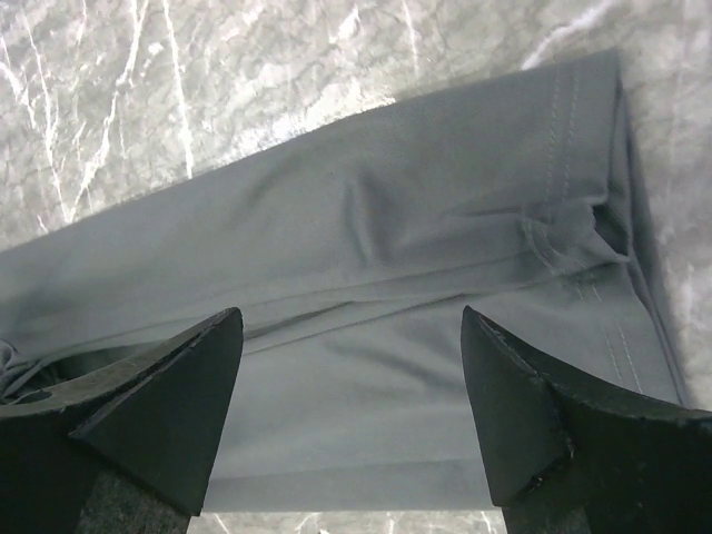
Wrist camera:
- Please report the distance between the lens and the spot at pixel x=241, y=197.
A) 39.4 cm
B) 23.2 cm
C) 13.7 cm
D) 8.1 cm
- B)
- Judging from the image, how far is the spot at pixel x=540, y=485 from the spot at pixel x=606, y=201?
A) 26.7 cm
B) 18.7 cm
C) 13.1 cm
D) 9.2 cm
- C)
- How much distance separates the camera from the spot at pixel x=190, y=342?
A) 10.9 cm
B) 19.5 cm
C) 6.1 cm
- A)
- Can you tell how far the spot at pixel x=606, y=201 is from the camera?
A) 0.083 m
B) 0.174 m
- B)
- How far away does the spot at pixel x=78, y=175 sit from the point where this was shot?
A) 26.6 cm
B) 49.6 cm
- A)
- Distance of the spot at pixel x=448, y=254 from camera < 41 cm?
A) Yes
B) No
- A)
